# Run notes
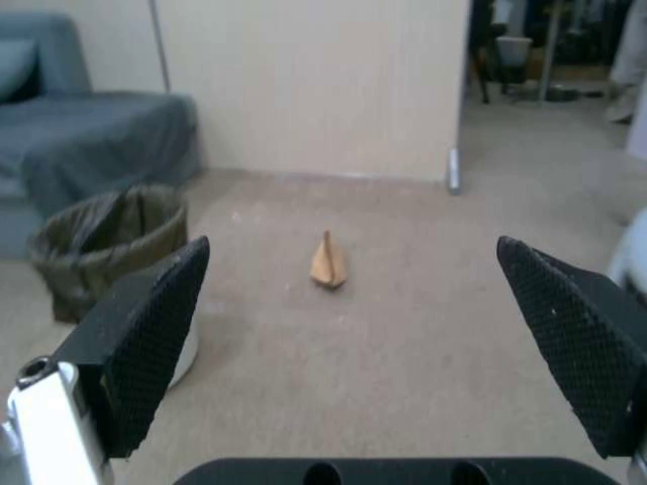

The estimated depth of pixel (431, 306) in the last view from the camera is 0.814 meters.
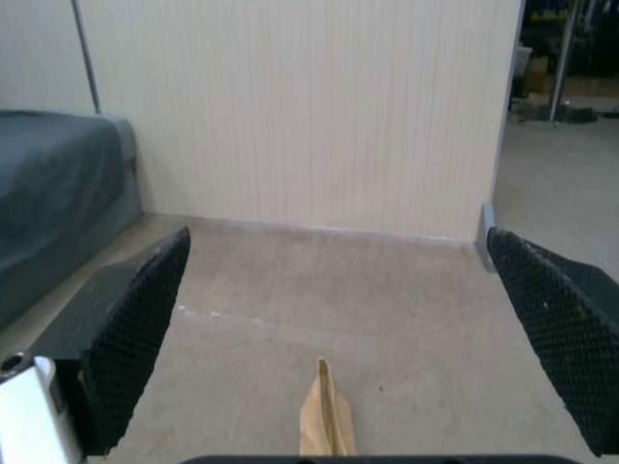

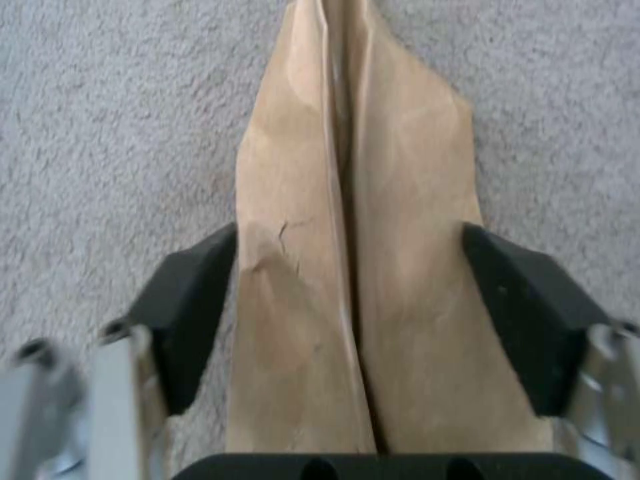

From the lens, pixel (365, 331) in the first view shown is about 0.759 meters away.
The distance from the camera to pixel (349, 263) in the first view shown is 0.986 meters.
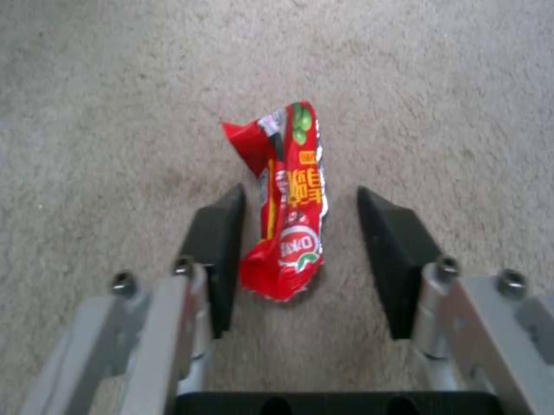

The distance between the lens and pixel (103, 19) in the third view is 0.171 meters.
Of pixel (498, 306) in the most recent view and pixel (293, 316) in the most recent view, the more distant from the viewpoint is pixel (293, 316) in the most recent view.
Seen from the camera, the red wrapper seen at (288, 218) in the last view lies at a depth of 0.115 meters.
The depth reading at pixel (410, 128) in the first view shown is 1.437 meters.
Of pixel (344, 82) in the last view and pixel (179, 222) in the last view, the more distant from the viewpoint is pixel (344, 82) in the last view.
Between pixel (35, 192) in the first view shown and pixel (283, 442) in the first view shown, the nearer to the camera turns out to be pixel (283, 442) in the first view shown.
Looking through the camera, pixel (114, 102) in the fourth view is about 0.147 meters away.
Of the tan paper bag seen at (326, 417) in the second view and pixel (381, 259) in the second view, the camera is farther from pixel (381, 259) in the second view.
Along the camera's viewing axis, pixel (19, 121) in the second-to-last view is 0.164 meters out.
